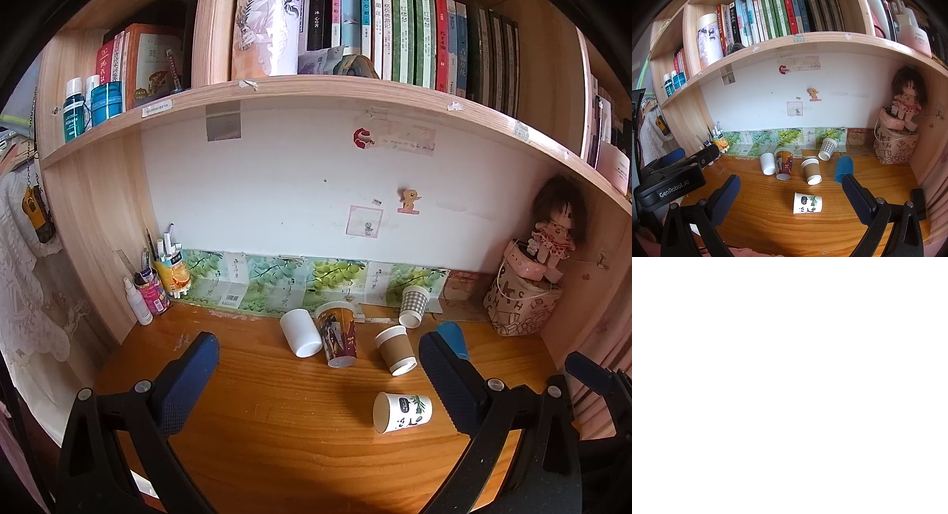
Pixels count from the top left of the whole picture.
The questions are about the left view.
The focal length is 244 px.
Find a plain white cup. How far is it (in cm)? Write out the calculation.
Pixel: (301, 333)
Edge pixels: (290, 310), (311, 355)
Size in the image = sqrt((311 - 290)^2 + (355 - 310)^2) = 50 px
Actual size: about 10.2 cm
Depth = focal length * actual size / size in the image = 244 * 10.2 / 50 = 49.8 cm
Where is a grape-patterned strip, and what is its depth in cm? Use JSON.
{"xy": [276, 277], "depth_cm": 62.6}
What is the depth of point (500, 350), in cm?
45.3
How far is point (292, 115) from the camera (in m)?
0.406
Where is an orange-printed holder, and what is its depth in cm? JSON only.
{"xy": [173, 277], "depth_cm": 53.9}
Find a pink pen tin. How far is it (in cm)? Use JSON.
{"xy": [152, 290], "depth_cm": 49.2}
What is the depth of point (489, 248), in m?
0.513
